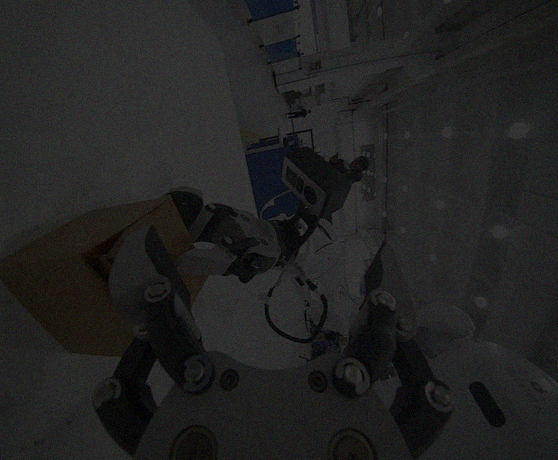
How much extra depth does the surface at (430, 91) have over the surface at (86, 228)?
around 400.5 cm

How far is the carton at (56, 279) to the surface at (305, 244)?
around 24.1 cm

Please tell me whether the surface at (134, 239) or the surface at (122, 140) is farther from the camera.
the surface at (122, 140)

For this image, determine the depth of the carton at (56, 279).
around 10.5 cm

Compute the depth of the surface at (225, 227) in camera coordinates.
around 22.0 cm

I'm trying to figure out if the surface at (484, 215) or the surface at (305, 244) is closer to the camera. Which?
the surface at (305, 244)

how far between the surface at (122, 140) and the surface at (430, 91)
around 603.8 cm

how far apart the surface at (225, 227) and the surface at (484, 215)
around 503.0 cm

